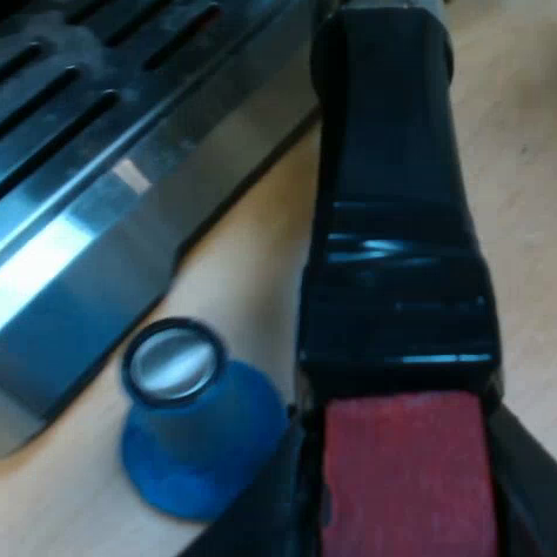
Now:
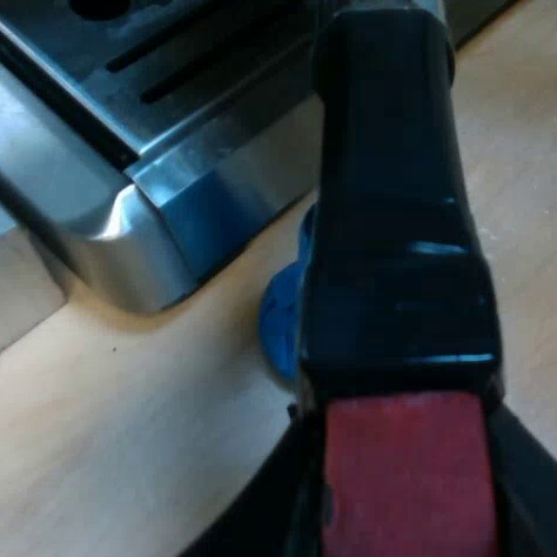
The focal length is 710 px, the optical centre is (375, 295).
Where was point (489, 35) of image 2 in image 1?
hidden
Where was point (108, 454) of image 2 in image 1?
out of view
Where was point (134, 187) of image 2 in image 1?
out of view
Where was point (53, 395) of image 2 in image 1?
out of view
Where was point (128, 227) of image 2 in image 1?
out of view
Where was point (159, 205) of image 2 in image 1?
out of view
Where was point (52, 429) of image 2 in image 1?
out of view
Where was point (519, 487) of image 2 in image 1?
on the gripper
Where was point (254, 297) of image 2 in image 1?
[120, 422]
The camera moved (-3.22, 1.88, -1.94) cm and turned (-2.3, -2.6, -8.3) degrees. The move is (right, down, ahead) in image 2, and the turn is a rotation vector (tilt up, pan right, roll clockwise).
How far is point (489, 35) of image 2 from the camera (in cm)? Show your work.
In image 1: hidden, so can't triangulate
Depth ≈ 31.8 cm
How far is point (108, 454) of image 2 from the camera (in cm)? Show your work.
In image 1: out of view, so can't triangulate
Depth ≈ 22.4 cm
